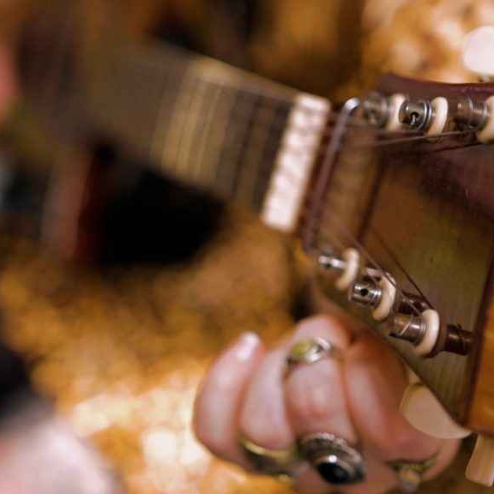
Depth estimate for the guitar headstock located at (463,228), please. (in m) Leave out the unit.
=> 0.275
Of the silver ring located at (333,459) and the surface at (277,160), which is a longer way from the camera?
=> surface at (277,160)
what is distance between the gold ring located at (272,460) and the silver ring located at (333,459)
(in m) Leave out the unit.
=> 0.029
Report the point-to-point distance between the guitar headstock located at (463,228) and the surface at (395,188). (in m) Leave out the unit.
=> 0.043
